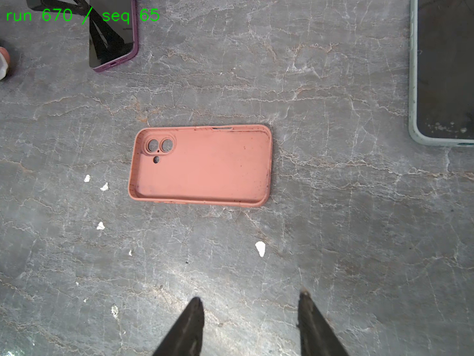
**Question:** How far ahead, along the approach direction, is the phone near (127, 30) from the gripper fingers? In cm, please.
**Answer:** 28.1 cm

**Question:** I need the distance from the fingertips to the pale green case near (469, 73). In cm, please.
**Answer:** 24.1 cm

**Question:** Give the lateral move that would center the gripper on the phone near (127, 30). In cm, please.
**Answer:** left: 15.6 cm

